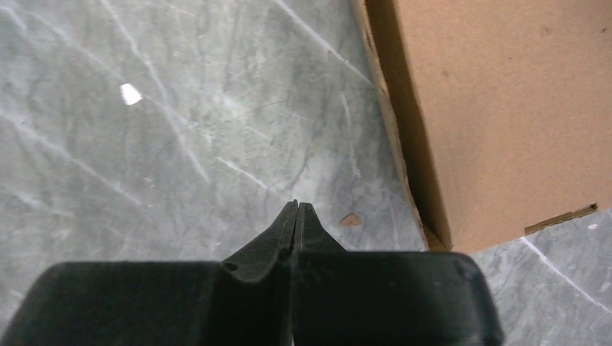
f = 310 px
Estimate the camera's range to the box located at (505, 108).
10.9cm
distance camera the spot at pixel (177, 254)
18.2cm
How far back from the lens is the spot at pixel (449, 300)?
3.1cm
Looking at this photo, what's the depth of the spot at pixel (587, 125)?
11.3cm
